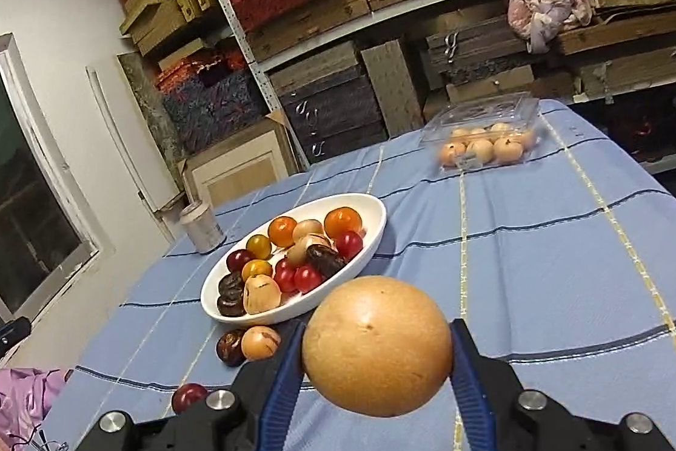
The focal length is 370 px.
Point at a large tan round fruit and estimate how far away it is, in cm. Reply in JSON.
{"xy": [379, 340], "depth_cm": 9.7}
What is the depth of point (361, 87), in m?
1.44
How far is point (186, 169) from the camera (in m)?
1.67
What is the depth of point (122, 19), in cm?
140.9
